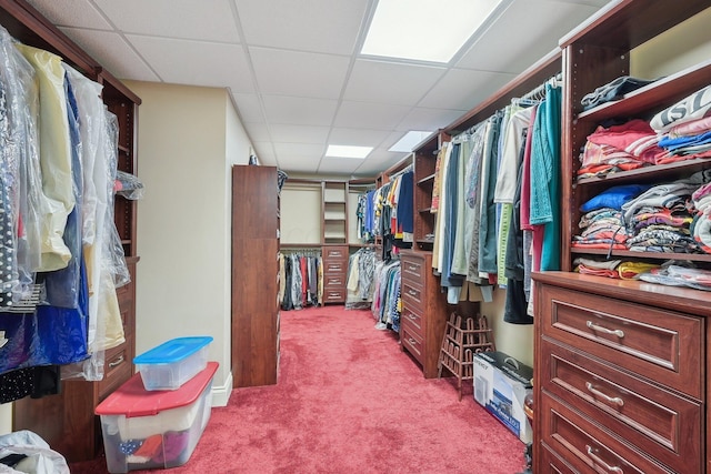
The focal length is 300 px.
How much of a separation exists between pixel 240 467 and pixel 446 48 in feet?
8.20

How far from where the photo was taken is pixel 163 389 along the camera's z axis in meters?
1.62

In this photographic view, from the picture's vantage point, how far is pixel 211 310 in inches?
84.3

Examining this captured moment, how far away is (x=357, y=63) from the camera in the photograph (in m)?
1.86

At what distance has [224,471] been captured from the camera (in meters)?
1.50

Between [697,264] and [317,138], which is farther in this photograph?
[317,138]

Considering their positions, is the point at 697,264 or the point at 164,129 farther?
the point at 164,129

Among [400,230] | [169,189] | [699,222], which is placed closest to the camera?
[699,222]

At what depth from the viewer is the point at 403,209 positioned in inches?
123

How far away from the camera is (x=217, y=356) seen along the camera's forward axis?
2139 mm

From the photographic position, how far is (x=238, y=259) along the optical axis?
2324mm

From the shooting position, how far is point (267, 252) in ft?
7.75

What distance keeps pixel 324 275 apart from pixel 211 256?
2986mm

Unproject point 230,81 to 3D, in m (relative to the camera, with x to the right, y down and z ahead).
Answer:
(-0.86, -1.07, 2.08)

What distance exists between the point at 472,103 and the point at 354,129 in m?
1.15

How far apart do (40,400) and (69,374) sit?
0.55 metres

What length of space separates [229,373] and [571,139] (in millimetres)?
2538

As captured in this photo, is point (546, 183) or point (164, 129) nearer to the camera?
point (546, 183)

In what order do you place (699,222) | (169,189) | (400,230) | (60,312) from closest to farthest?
(699,222)
(60,312)
(169,189)
(400,230)

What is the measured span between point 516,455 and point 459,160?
175 centimetres

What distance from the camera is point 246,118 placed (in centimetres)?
278

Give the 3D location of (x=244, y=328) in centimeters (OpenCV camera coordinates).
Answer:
(-85, 70, 233)

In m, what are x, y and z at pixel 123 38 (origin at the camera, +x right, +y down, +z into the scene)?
(-1.24, -1.07, 1.62)
